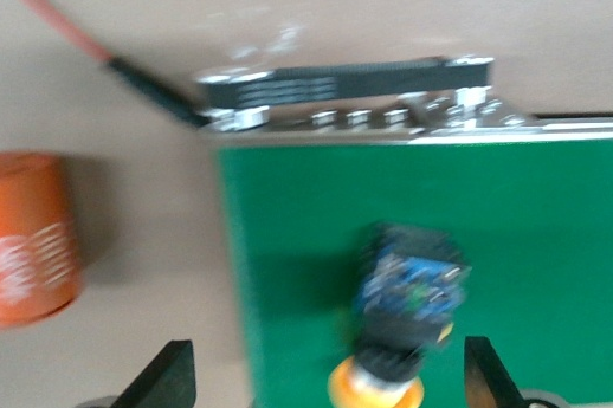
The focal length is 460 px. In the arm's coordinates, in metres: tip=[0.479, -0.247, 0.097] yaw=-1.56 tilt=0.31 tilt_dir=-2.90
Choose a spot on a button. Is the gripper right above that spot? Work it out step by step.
Button: at (395, 341)
Spot straight below the gripper: (330, 281)
Error right in the image ≈ 0.025 m
Error up in the image ≈ -0.015 m
Image right, in the arm's axes = (cos(yaw), sin(yaw)) = (cos(-1.56), sin(-1.56)) = (0.011, -1.000)
Image up, in the arm's axes = (-sin(yaw), cos(yaw)) = (1.000, 0.011)
Move = error right × image right + error up × image up = 0.025 × (0.011, -1.000) + (-0.015) × (1.000, 0.011) = (-0.015, -0.025) m
Target = tip + move = (0.479, -0.247) + (-0.015, -0.025) = (0.464, -0.272) m
Length of the move = √((-0.015)² + (-0.025)²) = 0.029 m
Lined up (within 0.02 m)? 0.029 ≥ 0.02, so no
